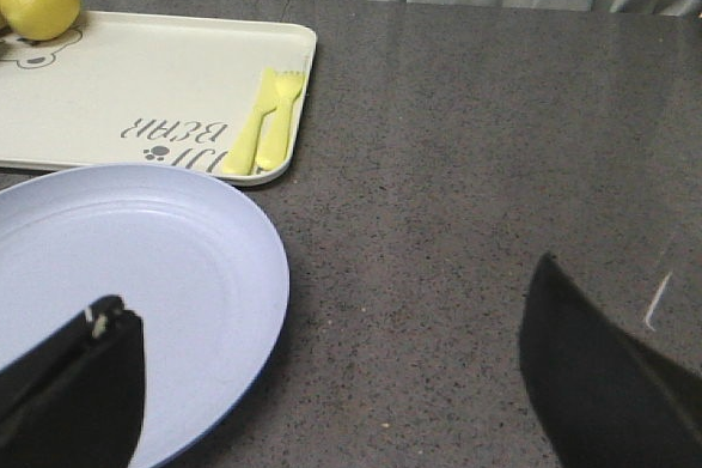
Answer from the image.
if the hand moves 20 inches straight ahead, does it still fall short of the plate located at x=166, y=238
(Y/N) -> N
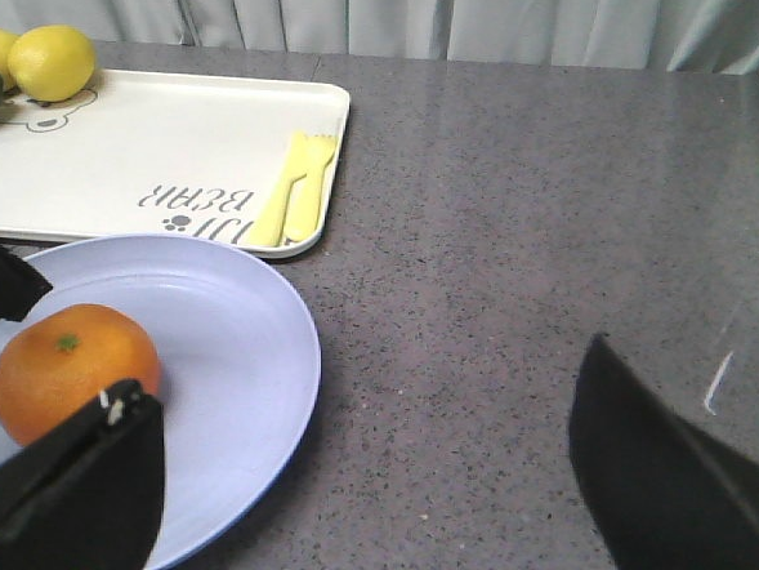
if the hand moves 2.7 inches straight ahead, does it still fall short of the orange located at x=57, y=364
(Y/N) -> Y
